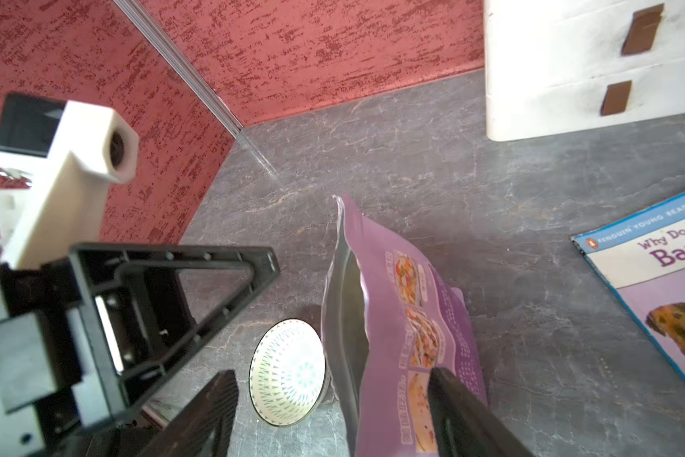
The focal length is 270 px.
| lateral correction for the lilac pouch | right 2.6 centimetres |
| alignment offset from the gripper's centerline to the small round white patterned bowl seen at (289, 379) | left 5.7 centimetres and down 25.5 centimetres |
